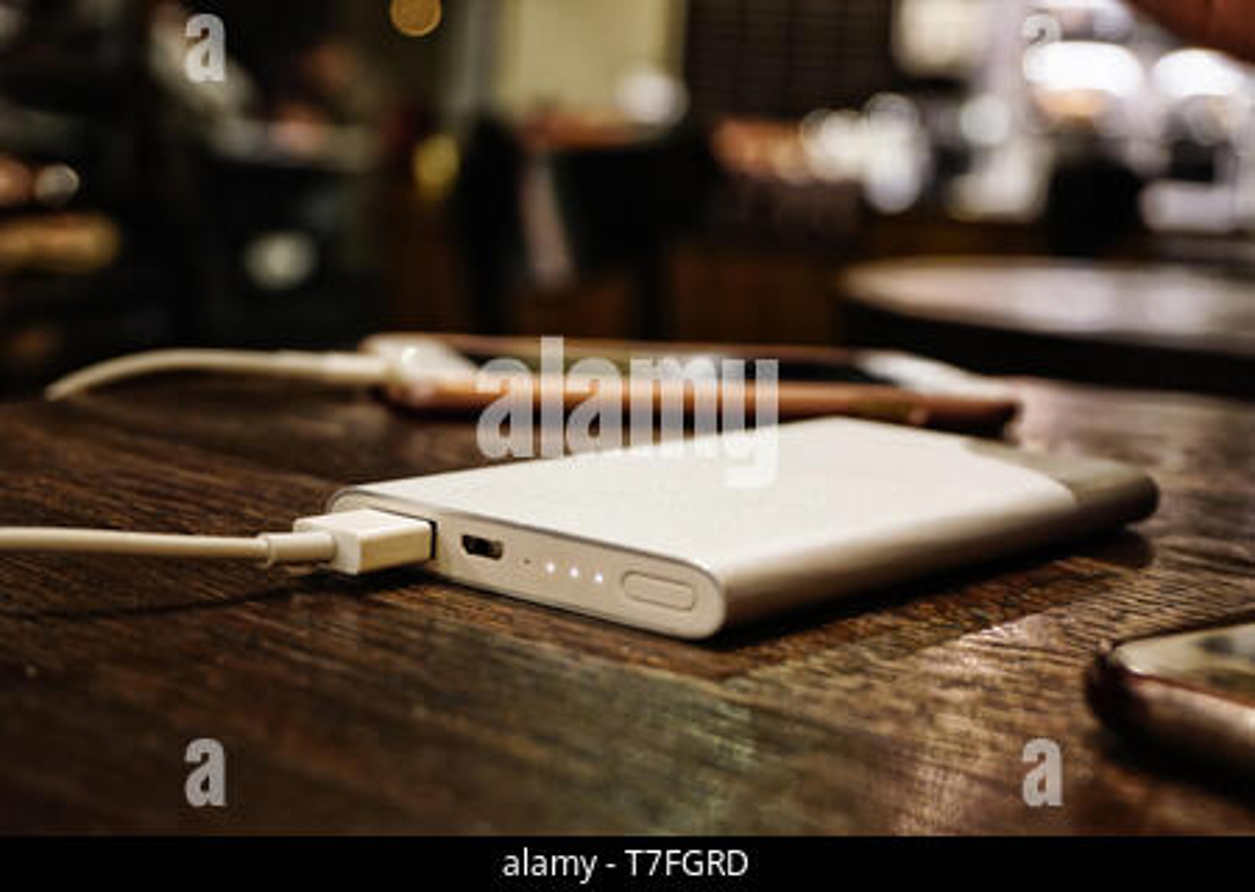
In camera coordinates, the white power bank at column 762, row 531 has a depth of three hundred eleven millimetres.
